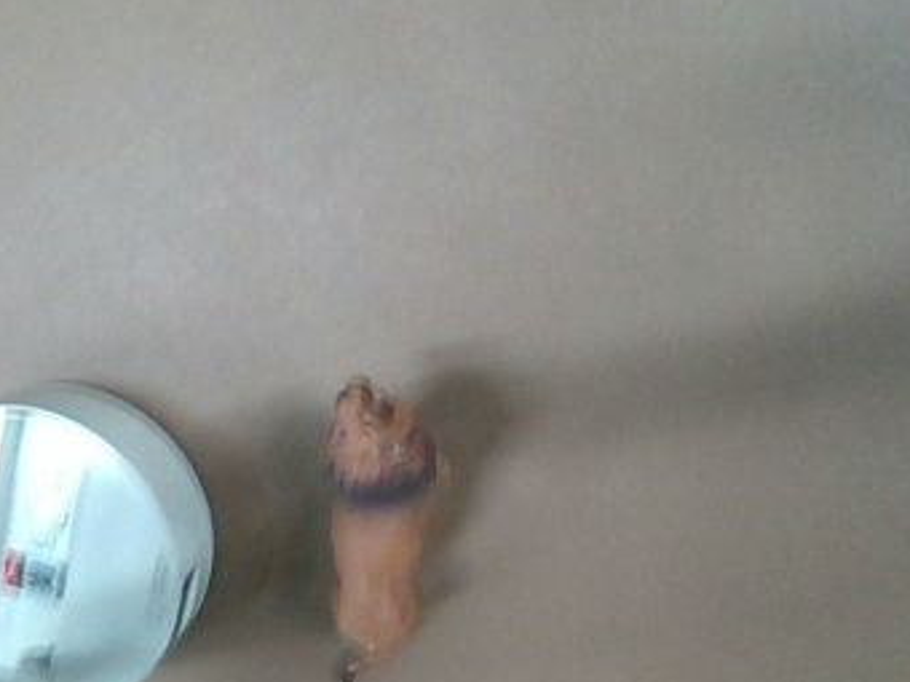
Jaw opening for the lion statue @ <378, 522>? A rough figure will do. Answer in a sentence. It measures about 31 mm.
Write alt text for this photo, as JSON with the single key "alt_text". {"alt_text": "A blurry view from above of an orange-brown animal figurine with a dark band behind its head, beside a round, shiny object on a plain greyish-brown surface."}
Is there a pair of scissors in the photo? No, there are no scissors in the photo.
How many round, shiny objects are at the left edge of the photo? There is one round, shiny object at the left edge.
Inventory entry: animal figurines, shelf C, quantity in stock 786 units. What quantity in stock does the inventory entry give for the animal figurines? The entry gives a quantity in stock of 786 units.
